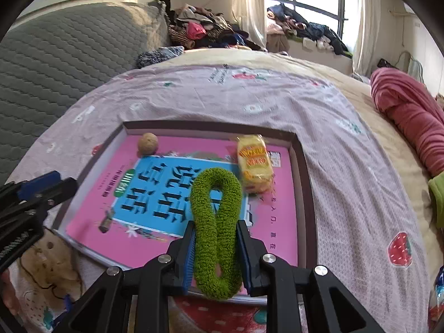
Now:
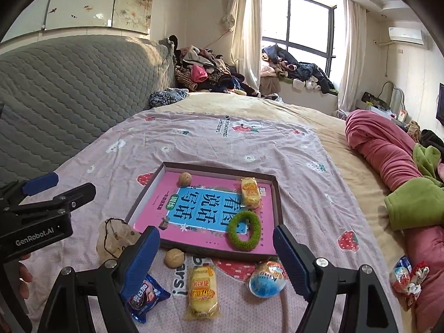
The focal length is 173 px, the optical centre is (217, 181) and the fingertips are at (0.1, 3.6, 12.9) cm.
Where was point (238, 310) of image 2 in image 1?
out of view
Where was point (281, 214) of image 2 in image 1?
[312, 204]
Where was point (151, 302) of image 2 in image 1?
out of view
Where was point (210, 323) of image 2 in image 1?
out of view
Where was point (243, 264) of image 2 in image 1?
[232, 310]
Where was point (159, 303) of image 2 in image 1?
out of view
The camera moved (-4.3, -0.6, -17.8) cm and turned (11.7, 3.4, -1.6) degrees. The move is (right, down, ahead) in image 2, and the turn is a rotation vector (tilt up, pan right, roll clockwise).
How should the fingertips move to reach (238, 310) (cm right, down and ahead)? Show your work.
Same point in image 1: out of view, so can't triangulate
Estimated depth ≈ 20.4 cm
Right of the camera ≈ 3.1 cm
Down from the camera ≈ 19.3 cm
Offset = (right, down, depth) − fingertips = (3.1, 19.3, 20.4) − (0.1, 3.6, 12.9) = (3.0, 15.7, 7.5) cm
Would the fingertips close on that exact spot? no
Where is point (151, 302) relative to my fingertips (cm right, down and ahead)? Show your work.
Same point in image 1: out of view, so can't triangulate
Estimated depth ≈ 19.3 cm
Right of the camera ≈ -9.6 cm
Down from the camera ≈ 17.6 cm
Offset = (right, down, depth) − fingertips = (-9.6, 17.6, 19.3) − (0.1, 3.6, 12.9) = (-9.7, 14.0, 6.4) cm
Would the fingertips close on that exact spot? no
